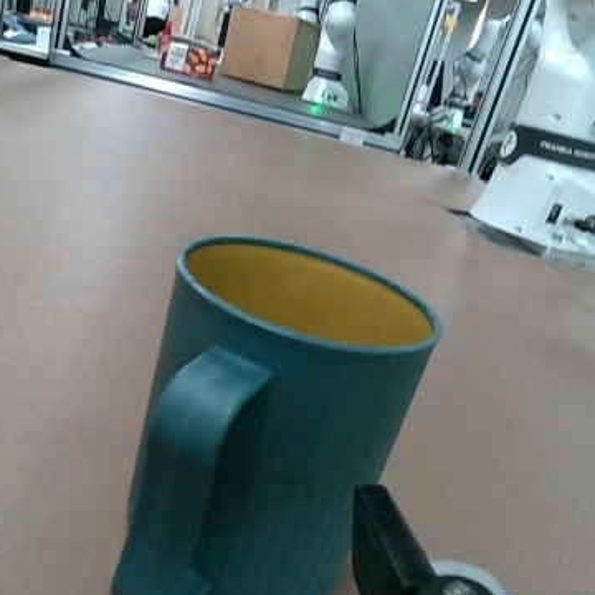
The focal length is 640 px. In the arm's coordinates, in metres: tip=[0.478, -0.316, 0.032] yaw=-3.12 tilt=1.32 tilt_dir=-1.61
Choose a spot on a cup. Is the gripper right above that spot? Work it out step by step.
Cup: at (278, 428)
Spot straight below the gripper: (166, 495)
Offset right in the image ~ 0.023 m
Offset up in the image ~ 0.001 m
Image right, in the arm's axes = (cos(yaw), sin(yaw)) = (cos(-3.12), sin(-3.12)) = (-1.000, -0.022)
Image up, in the arm's axes = (-sin(yaw), cos(yaw)) = (0.022, -1.000)
Move = offset right * image right + offset up * image up = 0.023 * (-1.000, -0.022) + 0.001 * (0.022, -1.000) = (-0.023, -0.002) m
New position = tip + move = (0.478, -0.316) + (-0.023, -0.002) = (0.455, -0.318) m
Distance to move = sqrt((-0.023)**2 + (-0.002)**2) = 0.023 m
Lined up (within 0.02 m)? 0.023 >= 0.02, so no
